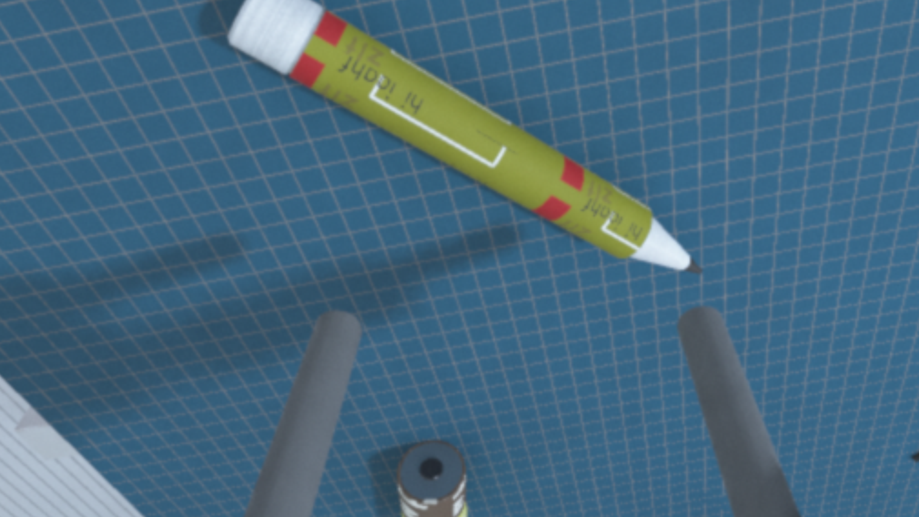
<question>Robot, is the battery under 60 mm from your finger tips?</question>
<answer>No</answer>
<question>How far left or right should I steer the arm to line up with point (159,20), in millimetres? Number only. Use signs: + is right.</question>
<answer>-85</answer>
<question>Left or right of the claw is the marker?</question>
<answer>left</answer>
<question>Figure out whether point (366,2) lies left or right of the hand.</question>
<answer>left</answer>
